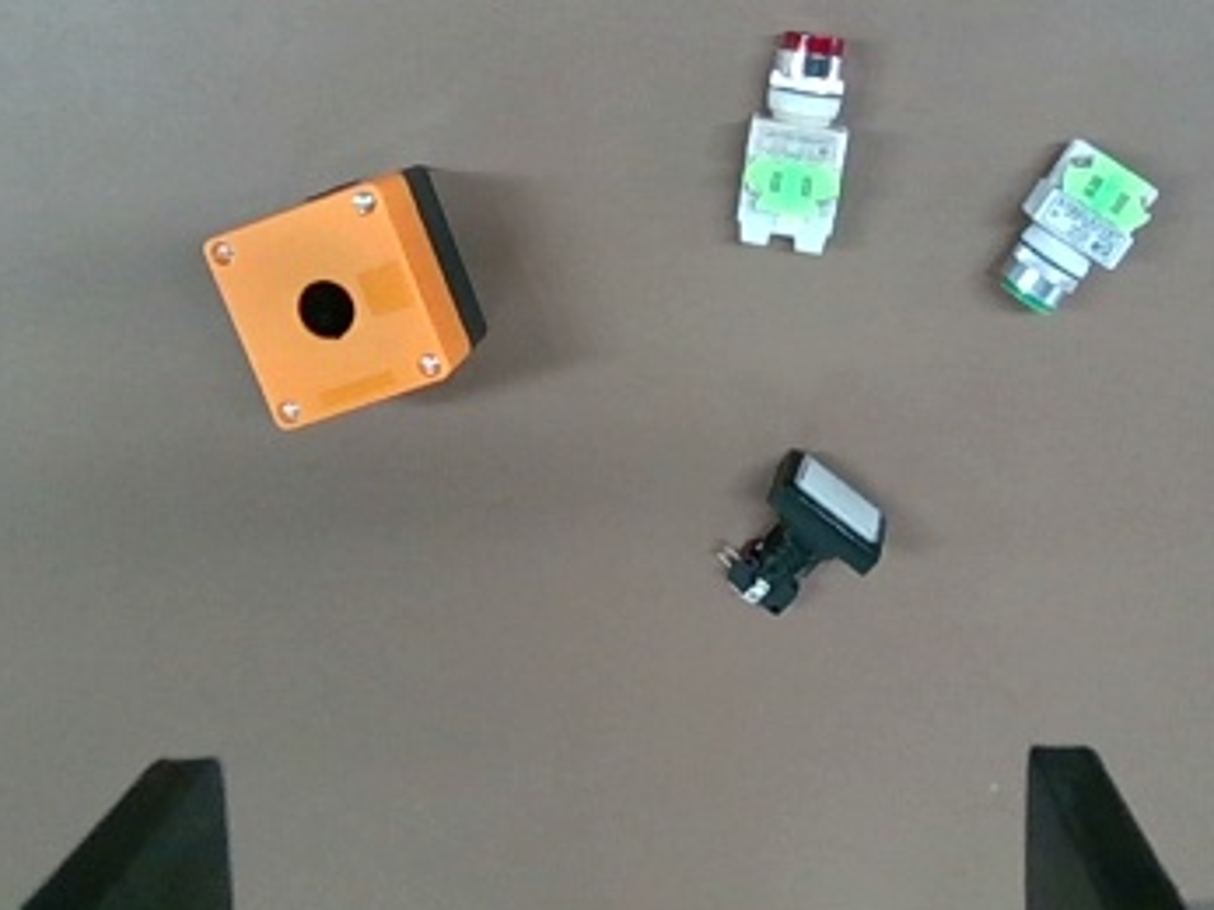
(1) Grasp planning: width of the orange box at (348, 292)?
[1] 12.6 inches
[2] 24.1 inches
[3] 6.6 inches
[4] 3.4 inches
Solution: [4]
